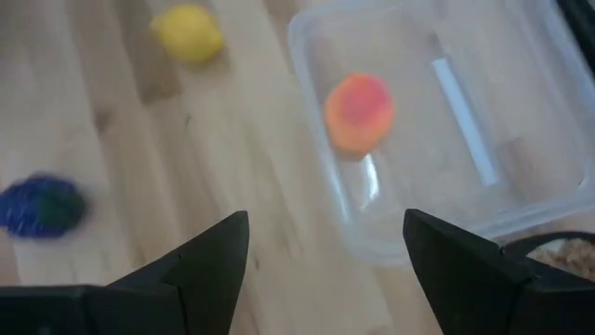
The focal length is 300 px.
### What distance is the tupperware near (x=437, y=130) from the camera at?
about 0.249 m

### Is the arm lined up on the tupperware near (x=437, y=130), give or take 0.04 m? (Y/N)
N

